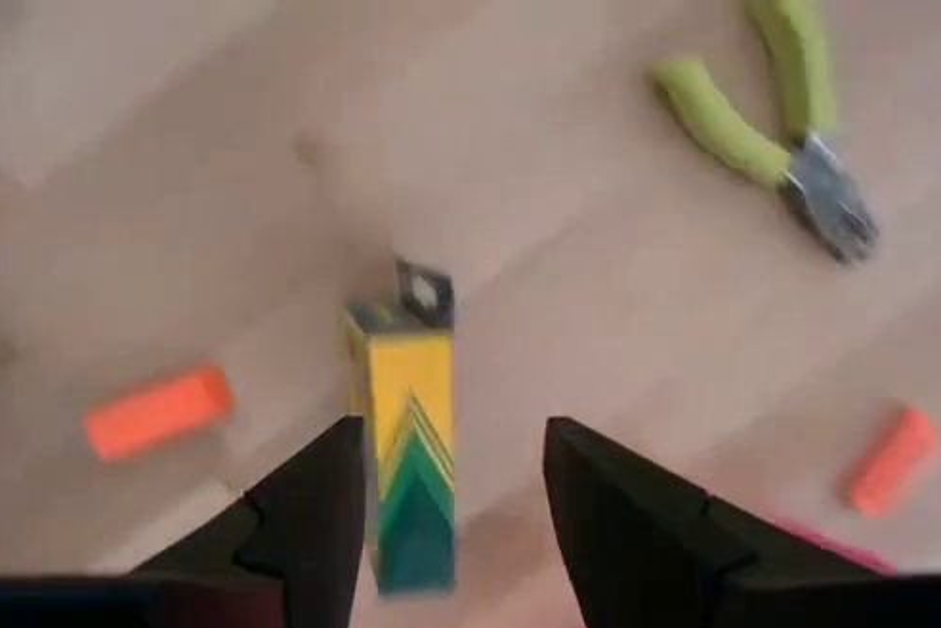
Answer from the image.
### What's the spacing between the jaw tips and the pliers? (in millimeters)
245 millimetres

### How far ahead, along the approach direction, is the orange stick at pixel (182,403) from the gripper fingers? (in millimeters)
140 millimetres

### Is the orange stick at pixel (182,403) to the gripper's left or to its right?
left

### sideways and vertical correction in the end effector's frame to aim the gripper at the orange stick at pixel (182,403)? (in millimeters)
105 millimetres to the left; 61 millimetres down

